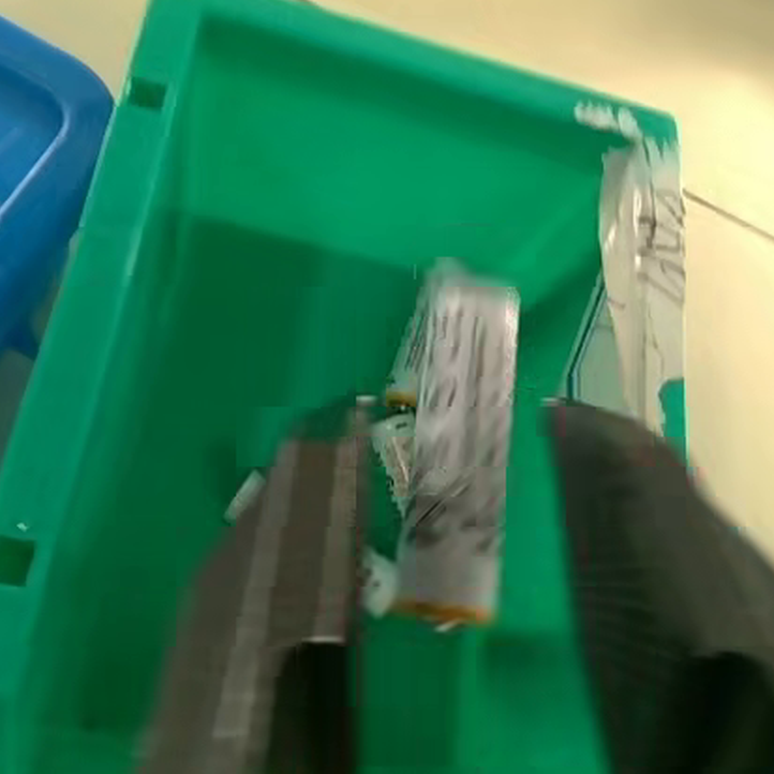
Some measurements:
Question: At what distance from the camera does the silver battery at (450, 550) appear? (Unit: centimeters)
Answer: Relative to the camera, the silver battery at (450, 550) sits at a depth of 14.7 cm.

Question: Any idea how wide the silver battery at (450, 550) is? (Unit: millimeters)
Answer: The silver battery at (450, 550) is approximately 20 mm in width.

